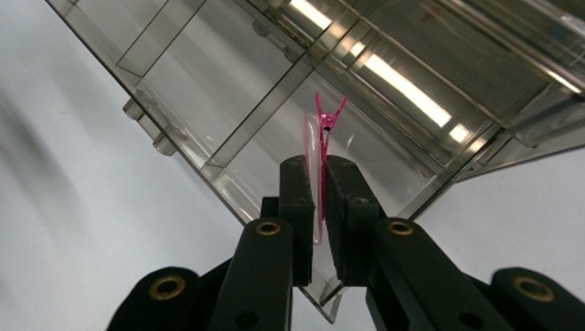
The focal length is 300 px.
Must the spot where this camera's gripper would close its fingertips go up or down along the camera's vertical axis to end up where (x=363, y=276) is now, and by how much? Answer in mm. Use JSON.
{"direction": "down", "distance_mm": 23}

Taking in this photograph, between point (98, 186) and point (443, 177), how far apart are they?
20.5 centimetres

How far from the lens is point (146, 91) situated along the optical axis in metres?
0.197

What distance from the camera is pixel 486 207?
14.8cm

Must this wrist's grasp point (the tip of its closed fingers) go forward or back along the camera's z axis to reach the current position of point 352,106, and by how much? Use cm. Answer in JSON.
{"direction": "forward", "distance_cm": 5.5}

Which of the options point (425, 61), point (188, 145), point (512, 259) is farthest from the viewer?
point (188, 145)

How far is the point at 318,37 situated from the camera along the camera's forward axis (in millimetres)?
178

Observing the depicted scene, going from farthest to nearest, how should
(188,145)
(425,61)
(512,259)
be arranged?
(188,145) → (425,61) → (512,259)

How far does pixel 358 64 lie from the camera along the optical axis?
17.0 centimetres

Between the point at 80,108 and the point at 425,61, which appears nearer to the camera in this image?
the point at 425,61

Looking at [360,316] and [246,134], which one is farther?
[246,134]

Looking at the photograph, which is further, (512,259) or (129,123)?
(129,123)

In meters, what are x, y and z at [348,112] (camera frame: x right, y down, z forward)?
(0.032, -0.030, 0.168)

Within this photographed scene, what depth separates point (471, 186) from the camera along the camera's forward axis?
151mm

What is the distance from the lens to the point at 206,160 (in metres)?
0.180

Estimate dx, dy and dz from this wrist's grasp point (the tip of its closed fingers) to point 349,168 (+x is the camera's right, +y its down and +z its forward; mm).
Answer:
(9, -5, -19)

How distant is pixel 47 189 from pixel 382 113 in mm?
220

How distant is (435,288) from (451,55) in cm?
14.8

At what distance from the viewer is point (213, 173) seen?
17.8 centimetres

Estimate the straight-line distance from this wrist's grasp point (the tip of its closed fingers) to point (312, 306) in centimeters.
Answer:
8.0

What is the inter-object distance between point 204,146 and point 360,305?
12.4cm

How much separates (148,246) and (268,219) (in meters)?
0.135

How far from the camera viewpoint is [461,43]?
0.528ft

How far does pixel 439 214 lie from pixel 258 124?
10.9cm

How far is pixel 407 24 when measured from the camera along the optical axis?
16.8cm

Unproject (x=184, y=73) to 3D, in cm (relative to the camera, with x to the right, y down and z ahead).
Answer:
(-7.0, -5.9, 19.3)

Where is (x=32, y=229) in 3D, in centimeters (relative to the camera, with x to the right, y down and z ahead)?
(-17.1, 4.2, 19.6)
